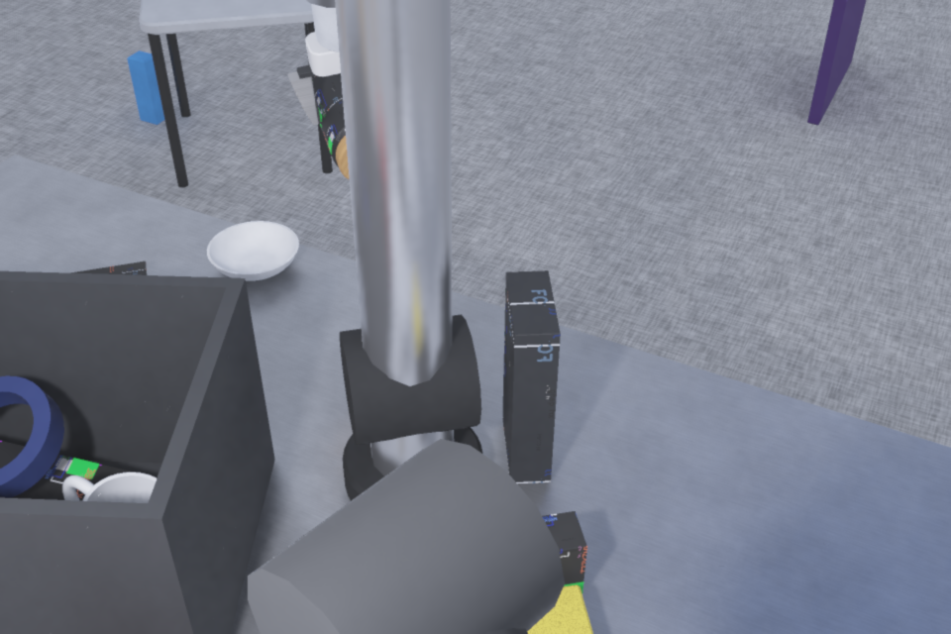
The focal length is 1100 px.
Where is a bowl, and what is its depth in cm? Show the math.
Position in the image: (253, 250)
Opposite edges: (207, 251), (296, 251)
Size in the image = 296 - 207 = 89 px
True size ≈ 10.3 cm
Depth = focal length * true size / size in the image = 1100 * 10.3 / 89 = 127.3 cm
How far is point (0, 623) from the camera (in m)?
0.803
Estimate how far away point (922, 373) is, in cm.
233.0
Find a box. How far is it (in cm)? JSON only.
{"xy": [530, 375], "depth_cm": 94.7}
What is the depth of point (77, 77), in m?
3.368
